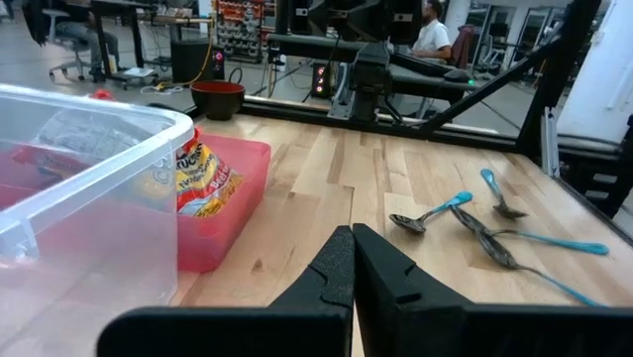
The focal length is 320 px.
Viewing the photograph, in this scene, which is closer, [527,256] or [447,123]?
[527,256]

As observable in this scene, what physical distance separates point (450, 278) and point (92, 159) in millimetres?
342

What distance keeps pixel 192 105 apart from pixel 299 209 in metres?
0.457

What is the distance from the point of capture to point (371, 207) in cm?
44.0

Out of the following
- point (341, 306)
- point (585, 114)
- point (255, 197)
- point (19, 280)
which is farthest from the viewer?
point (585, 114)

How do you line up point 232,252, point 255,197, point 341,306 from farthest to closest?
point 255,197
point 232,252
point 341,306

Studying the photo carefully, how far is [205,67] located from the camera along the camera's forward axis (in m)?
4.736

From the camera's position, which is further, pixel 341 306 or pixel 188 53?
pixel 188 53

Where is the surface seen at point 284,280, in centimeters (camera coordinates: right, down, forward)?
(-3.0, 9.7, 30.5)

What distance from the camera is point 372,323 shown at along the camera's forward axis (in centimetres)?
7.5

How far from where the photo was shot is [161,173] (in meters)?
0.211

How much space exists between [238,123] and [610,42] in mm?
4308

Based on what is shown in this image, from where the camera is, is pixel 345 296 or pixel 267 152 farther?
pixel 267 152

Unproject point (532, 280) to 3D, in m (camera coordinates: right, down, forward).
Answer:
(0.230, 0.108, 0.335)

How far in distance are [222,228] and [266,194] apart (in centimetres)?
15.0

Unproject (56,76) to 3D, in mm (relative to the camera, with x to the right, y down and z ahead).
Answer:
(-3375, -1320, 4171)

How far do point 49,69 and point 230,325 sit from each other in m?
5.649

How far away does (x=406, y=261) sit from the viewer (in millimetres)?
76

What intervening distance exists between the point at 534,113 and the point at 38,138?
2.642ft

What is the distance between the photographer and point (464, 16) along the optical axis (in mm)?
3948

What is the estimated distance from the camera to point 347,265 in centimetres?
7.5

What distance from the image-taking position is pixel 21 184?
0.869 feet

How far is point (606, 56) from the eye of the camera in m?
3.307
